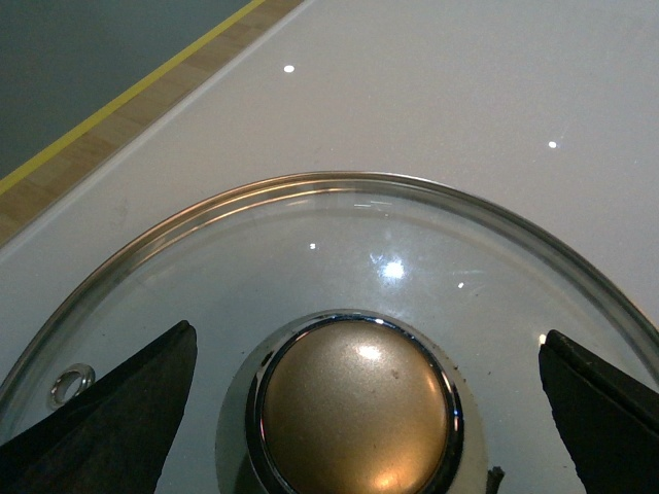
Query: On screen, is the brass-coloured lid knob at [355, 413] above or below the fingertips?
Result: Below
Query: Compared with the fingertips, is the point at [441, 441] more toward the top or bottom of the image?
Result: Bottom
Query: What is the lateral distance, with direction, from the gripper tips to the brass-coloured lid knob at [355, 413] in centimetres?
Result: Left: 0.4 centimeters
